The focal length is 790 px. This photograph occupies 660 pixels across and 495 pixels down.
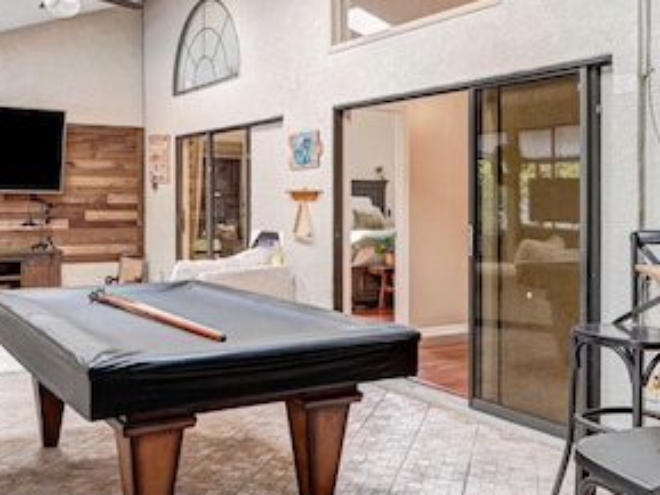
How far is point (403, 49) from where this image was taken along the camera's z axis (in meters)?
5.20

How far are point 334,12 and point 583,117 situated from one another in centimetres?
260

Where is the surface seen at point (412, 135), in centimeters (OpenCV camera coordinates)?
(77, -105, 729)

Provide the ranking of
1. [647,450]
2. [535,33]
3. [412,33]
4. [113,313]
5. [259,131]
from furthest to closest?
[259,131] > [412,33] > [535,33] > [113,313] > [647,450]

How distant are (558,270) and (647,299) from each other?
711 mm

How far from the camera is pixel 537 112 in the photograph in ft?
14.3

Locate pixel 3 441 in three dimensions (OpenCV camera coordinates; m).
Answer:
(-1.69, 1.00, 4.12)

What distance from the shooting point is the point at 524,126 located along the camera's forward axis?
4443 mm

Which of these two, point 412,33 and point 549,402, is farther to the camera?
point 412,33

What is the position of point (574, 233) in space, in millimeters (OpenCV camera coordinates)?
(1298, -77, 4163)

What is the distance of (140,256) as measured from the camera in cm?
968

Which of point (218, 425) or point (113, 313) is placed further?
point (218, 425)

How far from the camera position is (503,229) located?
4650 millimetres

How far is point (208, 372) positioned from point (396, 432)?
2.16 m

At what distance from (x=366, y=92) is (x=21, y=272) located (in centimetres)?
491

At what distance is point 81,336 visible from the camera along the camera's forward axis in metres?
2.70

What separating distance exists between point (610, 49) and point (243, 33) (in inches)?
167

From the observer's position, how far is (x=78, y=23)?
938cm

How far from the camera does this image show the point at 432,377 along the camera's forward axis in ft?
18.1

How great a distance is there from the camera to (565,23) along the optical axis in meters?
4.04

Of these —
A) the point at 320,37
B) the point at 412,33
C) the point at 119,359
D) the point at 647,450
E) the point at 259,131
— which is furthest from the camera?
the point at 259,131

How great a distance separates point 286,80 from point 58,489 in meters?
4.09

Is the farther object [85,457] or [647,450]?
[85,457]
